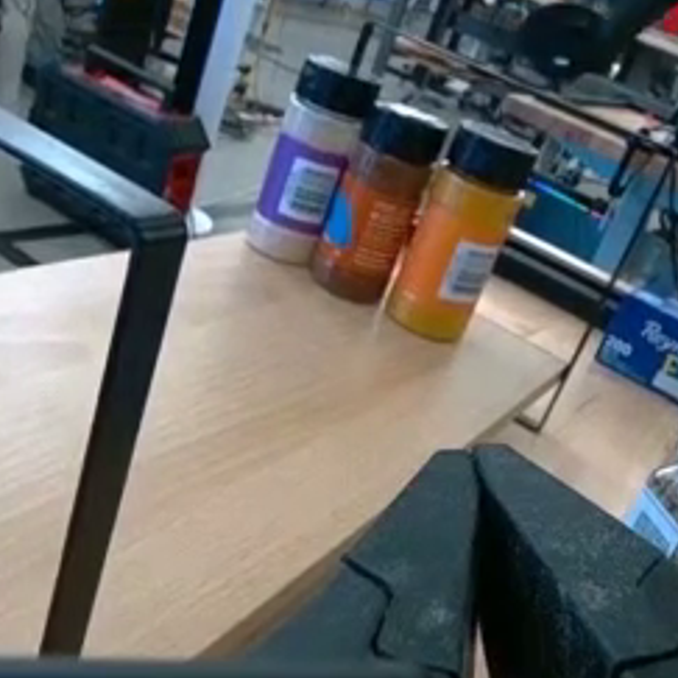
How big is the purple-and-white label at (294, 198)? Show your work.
Real span ≈ 4.6 cm
Edges: (285, 227), (313, 148)
Apparent span = √((313 − 285)² + (227 − 148)²) = 84 px
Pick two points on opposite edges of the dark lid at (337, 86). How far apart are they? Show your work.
Real span ≈ 4.1 cm
Edges: (303, 73), (375, 102)
Apparent span = √((375 − 303)² + (102 − 73)²) = 78 px
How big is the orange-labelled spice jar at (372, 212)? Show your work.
Real span ≈ 10.5 cm
Edges: (341, 297), (410, 111)
Apparent span = √((410 − 341)² + (297 − 111)²) = 198 px
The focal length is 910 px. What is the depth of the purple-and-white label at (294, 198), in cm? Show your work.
Depth = focal length × real span / apparent span = 910 × 4.6 / 84 = 49.8 cm
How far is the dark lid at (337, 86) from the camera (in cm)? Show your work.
Depth = focal length × real span / apparent span = 910 × 4.1 / 78 = 47.8 cm
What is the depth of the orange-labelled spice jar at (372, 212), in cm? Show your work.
Depth = focal length × real span / apparent span = 910 × 10.5 / 198 = 48.3 cm
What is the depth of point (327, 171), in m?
0.49
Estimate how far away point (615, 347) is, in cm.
67.7
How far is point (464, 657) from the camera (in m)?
0.06
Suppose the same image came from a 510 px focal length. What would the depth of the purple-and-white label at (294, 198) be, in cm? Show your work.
Depth = focal length × real span / apparent span = 510 × 4.6 / 84 = 27.9 cm
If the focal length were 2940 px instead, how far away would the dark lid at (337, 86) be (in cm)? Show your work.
Depth = focal length × real span / apparent span = 2940 × 4.1 / 78 = 154.5 cm
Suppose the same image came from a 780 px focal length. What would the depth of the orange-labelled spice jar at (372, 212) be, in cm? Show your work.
Depth = focal length × real span / apparent span = 780 × 10.5 / 198 = 41.4 cm
